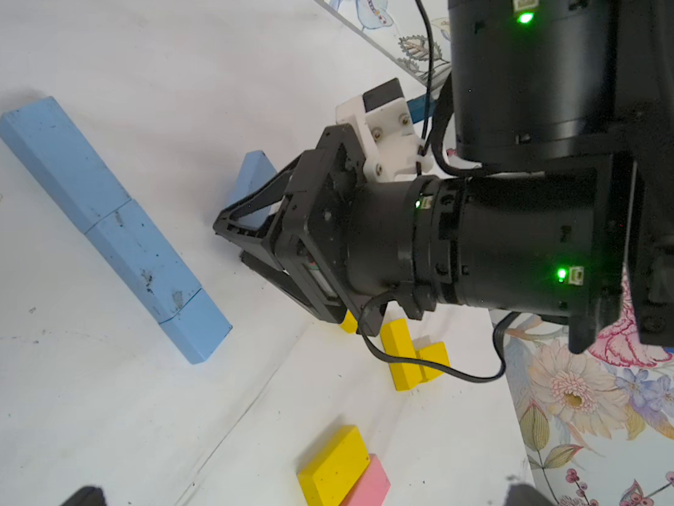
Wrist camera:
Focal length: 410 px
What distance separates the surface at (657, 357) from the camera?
about 23.2 inches
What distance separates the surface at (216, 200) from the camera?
about 11.4 inches
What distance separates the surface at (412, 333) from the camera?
about 17.5 inches
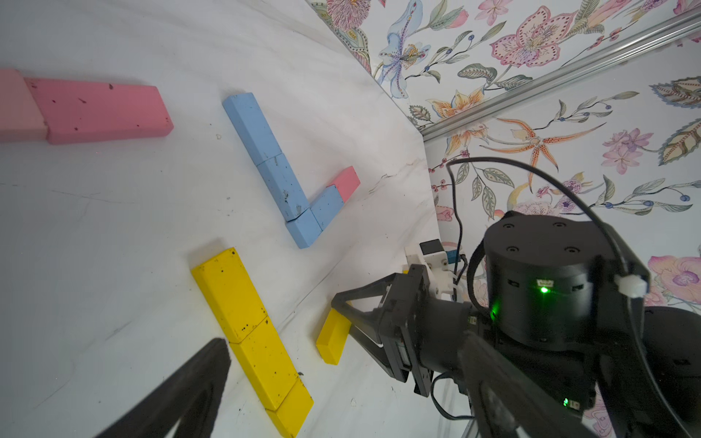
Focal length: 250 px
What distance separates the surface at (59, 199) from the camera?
about 5.3 inches
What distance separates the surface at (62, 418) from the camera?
about 4.7 inches
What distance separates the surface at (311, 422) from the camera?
about 9.1 inches
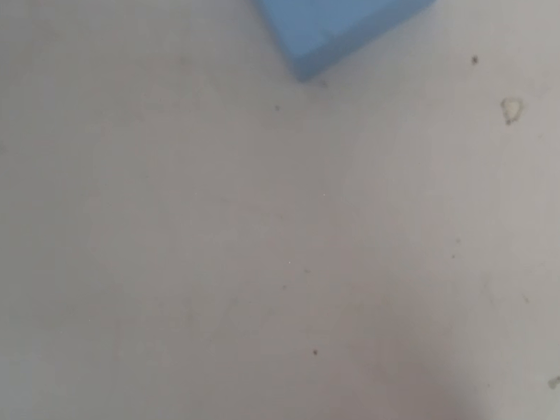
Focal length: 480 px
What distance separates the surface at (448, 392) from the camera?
about 3.5 inches
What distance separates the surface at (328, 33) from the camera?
about 2.9 inches
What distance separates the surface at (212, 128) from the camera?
about 3.6 inches
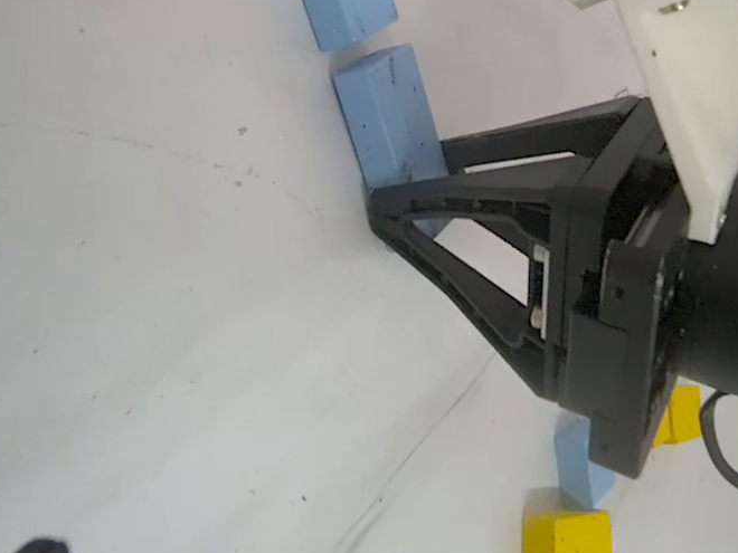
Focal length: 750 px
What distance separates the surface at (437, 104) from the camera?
about 11.3 inches
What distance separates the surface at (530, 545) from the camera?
about 12.5 inches
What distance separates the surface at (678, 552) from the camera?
about 18.8 inches
